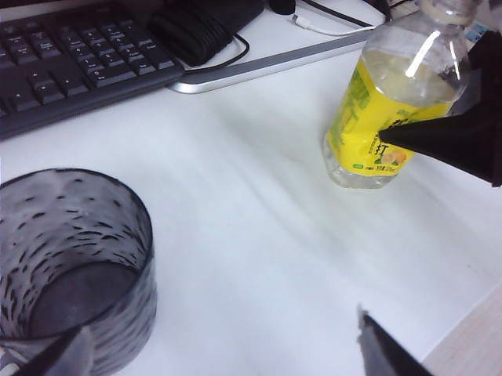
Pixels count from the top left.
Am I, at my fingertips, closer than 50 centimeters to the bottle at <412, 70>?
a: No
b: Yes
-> b
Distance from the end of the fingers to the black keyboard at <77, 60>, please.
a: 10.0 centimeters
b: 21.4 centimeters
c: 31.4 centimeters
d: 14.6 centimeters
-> c
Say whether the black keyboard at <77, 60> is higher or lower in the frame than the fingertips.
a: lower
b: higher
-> b
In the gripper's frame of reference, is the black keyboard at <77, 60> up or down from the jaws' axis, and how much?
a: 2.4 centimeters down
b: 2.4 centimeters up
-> b
